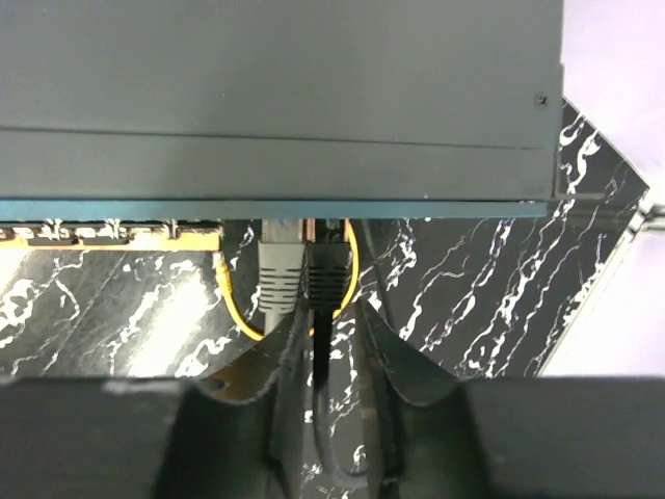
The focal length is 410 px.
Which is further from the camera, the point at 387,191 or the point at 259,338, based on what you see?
the point at 259,338

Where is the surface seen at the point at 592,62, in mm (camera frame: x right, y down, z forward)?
(276, -206, 433)

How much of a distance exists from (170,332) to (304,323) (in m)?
0.327

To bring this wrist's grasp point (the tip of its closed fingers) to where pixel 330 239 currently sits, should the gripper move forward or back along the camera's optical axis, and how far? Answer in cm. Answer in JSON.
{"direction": "back", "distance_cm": 2.4}

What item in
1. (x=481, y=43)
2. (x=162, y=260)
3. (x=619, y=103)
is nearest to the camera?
(x=481, y=43)

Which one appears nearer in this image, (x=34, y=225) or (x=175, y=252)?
(x=34, y=225)

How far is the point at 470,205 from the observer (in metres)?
0.122

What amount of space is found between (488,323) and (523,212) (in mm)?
424

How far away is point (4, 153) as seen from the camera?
92 millimetres

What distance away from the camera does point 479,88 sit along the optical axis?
4.60 inches

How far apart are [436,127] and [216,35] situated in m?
0.063

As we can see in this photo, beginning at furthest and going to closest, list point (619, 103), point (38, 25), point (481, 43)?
point (619, 103)
point (481, 43)
point (38, 25)

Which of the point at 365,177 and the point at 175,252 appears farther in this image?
the point at 175,252

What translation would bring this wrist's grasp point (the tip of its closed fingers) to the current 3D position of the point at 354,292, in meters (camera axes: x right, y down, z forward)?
(0.022, 0.024, 0.312)

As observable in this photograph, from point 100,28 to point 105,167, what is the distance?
32mm

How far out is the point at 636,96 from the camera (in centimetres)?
44.0

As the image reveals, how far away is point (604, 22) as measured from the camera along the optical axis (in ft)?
1.258

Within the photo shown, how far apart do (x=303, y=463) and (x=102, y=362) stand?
0.813ft

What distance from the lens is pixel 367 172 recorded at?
11.2 centimetres

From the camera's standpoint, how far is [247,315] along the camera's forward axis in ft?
1.422

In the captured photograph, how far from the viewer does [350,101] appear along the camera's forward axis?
0.357 feet

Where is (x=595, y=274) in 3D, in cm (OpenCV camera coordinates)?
(35.6, 2.9, 55.4)

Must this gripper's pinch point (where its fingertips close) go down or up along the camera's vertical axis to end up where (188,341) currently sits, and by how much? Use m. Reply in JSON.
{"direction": "down", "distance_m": 0.072}

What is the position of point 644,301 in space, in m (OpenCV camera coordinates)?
(0.427, 0.067, 0.557)

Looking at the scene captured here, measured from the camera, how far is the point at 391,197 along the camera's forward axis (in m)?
0.115

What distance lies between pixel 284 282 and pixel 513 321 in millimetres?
478

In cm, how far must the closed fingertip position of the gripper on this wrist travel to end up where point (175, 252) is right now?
30.4
